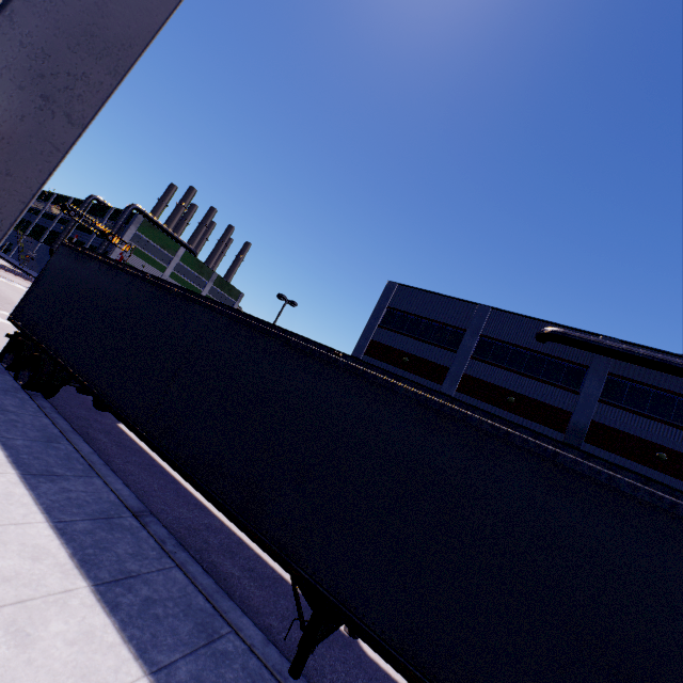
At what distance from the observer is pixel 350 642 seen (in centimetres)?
562

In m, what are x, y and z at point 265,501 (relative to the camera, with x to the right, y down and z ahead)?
(-1.06, 2.22, 4.76)

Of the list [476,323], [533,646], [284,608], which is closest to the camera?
[533,646]

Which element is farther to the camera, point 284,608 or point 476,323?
point 476,323

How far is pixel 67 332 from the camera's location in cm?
842

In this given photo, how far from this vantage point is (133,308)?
25.2 ft

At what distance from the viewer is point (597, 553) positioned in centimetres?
325

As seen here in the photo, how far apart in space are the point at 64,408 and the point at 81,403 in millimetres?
965

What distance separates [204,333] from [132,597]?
402 centimetres

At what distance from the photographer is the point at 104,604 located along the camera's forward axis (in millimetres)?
3734

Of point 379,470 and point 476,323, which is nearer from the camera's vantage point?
point 379,470

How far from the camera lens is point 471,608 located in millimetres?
3461

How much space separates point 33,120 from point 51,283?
471 inches

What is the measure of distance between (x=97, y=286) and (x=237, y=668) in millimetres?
8630

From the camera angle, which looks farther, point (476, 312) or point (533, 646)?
point (476, 312)

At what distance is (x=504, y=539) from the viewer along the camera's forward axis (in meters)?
3.56

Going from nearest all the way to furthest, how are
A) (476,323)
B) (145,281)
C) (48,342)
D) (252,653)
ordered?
(252,653)
(145,281)
(48,342)
(476,323)

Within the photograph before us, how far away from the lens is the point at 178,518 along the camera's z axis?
263 inches

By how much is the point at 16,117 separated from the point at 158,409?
6.46 metres

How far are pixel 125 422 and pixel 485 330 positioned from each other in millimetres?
24418

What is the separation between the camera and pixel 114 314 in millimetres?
7914

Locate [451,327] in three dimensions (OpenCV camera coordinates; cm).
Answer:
(866, -113, 2677)

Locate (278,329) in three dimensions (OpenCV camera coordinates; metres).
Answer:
(-1.09, -0.21, 5.87)
